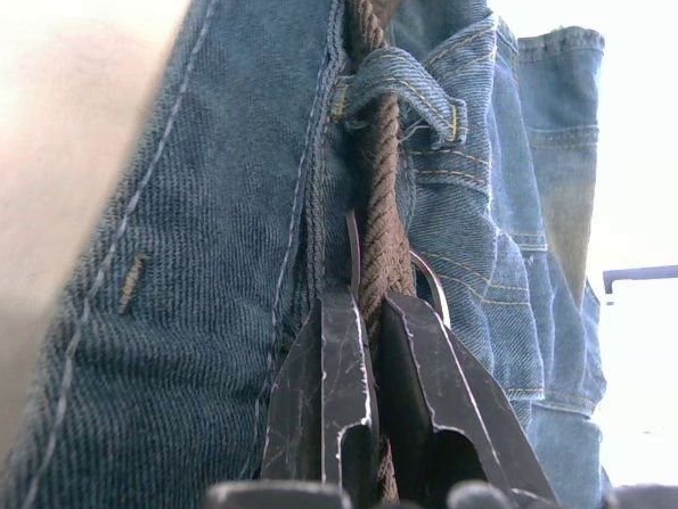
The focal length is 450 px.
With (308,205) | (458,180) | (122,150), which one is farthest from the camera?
(458,180)

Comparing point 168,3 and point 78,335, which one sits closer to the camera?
point 78,335

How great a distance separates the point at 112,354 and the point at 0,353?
15 millimetres

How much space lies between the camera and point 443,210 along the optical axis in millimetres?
133

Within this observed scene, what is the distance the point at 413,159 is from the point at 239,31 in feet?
0.19

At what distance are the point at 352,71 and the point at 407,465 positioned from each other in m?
0.10

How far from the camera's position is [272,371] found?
0.10m

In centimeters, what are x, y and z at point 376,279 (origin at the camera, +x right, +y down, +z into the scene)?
(0.8, 0.5, 9.2)

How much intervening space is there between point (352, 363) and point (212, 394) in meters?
0.03

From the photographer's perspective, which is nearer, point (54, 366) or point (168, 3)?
point (54, 366)

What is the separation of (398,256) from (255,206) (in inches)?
1.34

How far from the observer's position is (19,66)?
7.1cm

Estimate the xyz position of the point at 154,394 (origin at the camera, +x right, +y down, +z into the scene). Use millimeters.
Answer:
(-31, 23, 74)

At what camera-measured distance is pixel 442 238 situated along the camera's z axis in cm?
13.4

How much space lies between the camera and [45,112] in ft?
0.24

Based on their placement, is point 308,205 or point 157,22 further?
point 308,205

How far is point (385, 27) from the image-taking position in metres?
0.14

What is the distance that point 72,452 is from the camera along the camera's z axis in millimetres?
65

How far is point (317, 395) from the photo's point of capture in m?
0.06

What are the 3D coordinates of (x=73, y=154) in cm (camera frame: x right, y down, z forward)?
(-4.5, -1.7, 7.5)

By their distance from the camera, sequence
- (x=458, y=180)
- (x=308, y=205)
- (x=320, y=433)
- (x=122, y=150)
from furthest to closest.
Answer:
(x=458, y=180) > (x=308, y=205) > (x=122, y=150) > (x=320, y=433)

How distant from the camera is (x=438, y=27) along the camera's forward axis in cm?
14.7

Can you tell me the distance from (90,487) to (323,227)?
6.9cm
